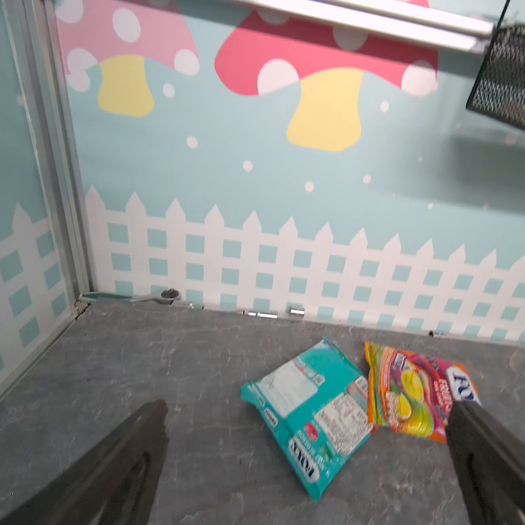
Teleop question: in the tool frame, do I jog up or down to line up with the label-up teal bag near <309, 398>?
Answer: Down
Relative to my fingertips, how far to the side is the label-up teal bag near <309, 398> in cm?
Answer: Right by 0.8 centimetres
